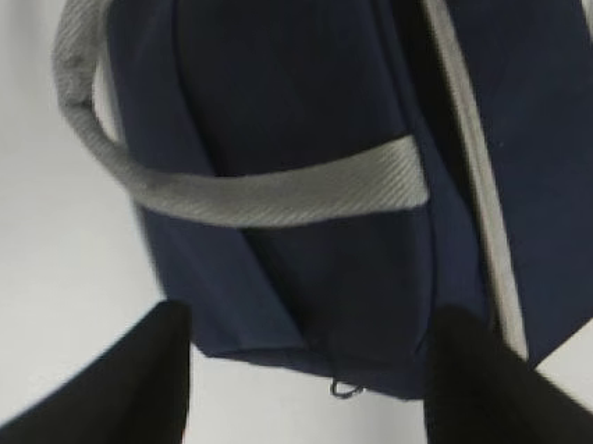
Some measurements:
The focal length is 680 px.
Only counting the approach direction, the lunch bag at column 318, row 92 is forward of the fingertip plane by 13.0 centimetres.
